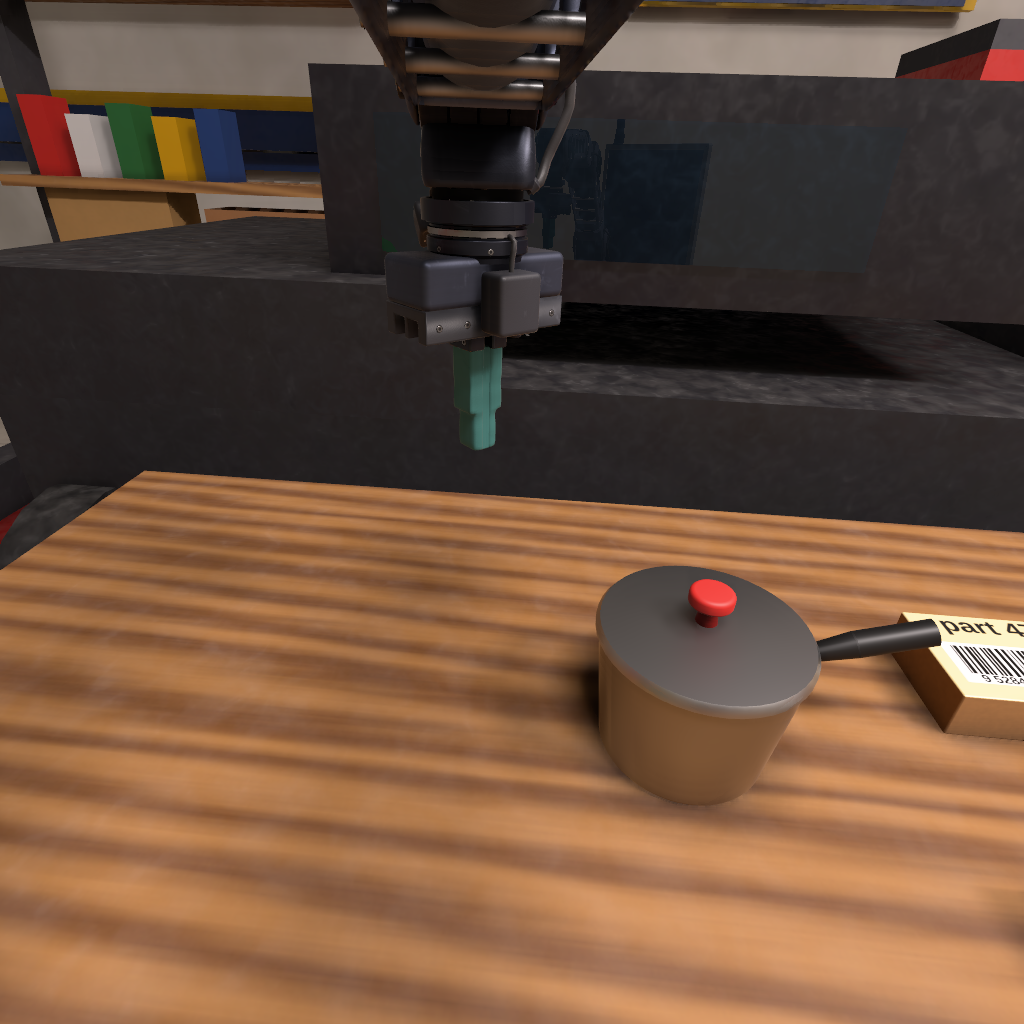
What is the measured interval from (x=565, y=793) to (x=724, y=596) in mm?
209

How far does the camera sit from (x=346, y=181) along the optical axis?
0.990 m

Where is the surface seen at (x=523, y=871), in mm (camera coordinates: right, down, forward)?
(8, 264, 439)

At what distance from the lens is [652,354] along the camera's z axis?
4.141ft

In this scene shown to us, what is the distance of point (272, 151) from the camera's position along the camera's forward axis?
310.9 cm

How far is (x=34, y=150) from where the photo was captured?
8.062 ft

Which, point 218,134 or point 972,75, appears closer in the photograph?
point 972,75

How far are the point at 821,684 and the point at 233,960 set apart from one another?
557mm

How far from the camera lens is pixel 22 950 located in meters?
0.386

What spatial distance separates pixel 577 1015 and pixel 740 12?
3.566 m

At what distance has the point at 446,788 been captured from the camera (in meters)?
0.496

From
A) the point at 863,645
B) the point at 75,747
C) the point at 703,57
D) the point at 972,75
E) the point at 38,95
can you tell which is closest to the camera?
the point at 863,645

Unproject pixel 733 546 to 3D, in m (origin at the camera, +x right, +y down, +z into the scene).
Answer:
(0.310, 0.048, 0.837)

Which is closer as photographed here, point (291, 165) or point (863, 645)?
point (863, 645)

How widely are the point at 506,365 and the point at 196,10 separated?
3081 millimetres

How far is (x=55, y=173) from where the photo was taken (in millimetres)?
2493

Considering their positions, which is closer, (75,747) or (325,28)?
(75,747)

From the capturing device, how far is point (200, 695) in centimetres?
57.4

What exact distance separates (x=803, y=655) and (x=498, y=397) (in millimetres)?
303

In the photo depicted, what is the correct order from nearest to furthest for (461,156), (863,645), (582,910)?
(461,156) < (582,910) < (863,645)

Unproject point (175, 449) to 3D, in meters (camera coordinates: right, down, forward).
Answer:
(-0.649, -0.121, 1.154)

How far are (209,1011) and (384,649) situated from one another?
0.320m

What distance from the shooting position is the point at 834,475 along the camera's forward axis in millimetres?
1059
